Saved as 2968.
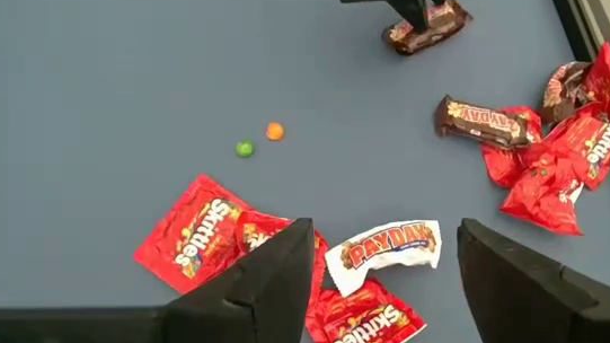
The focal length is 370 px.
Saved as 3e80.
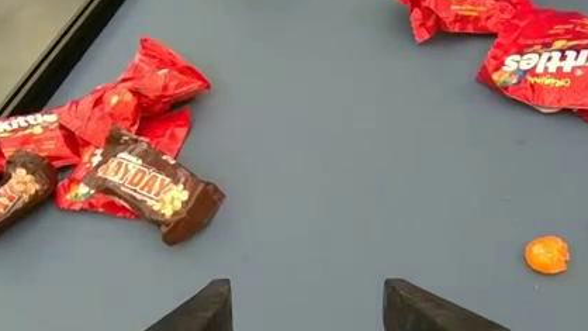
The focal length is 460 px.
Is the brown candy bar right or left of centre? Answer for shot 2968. right
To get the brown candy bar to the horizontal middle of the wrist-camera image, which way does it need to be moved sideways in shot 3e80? right
